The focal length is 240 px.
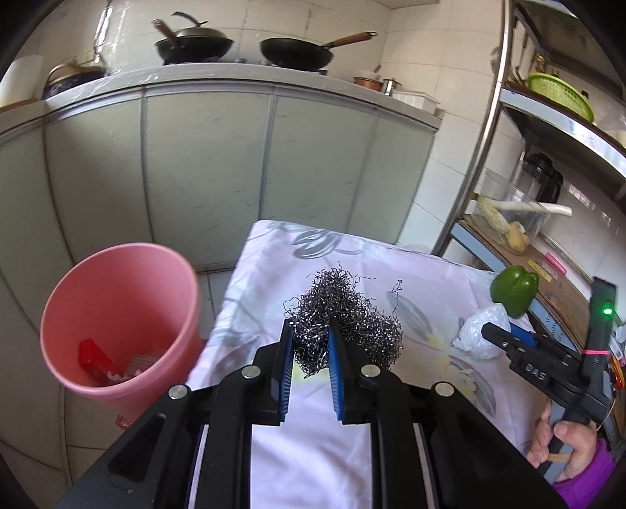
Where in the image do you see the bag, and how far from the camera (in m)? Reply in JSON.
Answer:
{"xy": [476, 332], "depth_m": 0.221}

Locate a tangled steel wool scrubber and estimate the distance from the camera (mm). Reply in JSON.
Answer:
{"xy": [344, 313], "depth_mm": 130}

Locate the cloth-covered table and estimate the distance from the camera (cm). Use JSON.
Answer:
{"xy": [423, 282], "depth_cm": 34.9}

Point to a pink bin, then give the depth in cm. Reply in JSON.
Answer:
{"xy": [117, 317], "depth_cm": 28.8}

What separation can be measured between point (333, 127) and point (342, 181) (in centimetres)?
22.5

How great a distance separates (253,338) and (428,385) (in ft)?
0.625

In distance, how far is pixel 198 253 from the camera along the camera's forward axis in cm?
84.0

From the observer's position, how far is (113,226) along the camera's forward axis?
0.607 metres

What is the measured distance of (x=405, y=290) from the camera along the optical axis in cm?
32.7

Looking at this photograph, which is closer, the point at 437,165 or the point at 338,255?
the point at 338,255

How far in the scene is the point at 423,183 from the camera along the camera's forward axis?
105.4 centimetres

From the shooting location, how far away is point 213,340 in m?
0.207

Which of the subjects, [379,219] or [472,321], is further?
[379,219]

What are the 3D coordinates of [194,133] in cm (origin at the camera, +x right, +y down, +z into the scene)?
(-34.2, -38.8, 57.0)

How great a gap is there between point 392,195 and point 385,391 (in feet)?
3.644

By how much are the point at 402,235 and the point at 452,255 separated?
33.1 centimetres

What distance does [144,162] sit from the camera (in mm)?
549

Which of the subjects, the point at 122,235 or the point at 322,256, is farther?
the point at 122,235

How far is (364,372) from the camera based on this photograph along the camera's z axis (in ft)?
0.252

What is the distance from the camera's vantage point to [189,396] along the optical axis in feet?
0.212

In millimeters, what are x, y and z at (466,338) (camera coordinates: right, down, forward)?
(183, 85, 233)

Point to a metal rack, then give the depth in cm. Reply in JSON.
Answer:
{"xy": [485, 132], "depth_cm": 40.3}
